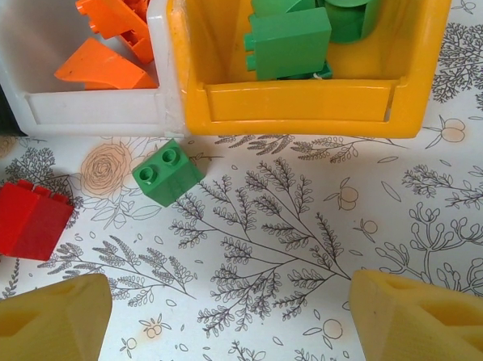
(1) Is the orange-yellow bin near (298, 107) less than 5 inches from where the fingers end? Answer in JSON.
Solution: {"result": true}
